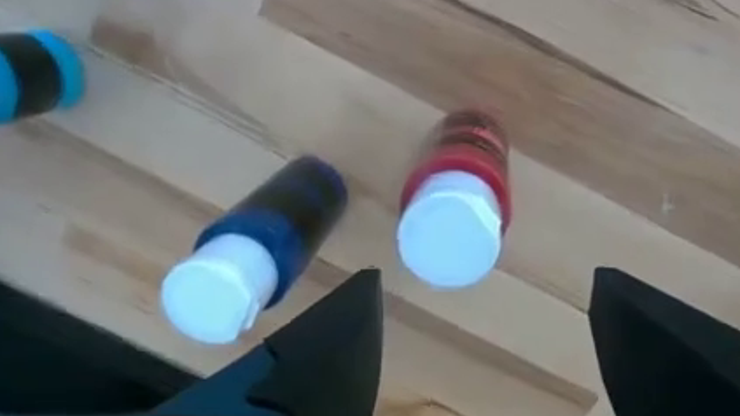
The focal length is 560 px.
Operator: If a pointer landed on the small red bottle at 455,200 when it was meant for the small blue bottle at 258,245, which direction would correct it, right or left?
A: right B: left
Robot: B
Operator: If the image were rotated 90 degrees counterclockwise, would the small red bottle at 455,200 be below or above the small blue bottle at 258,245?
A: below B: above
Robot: B
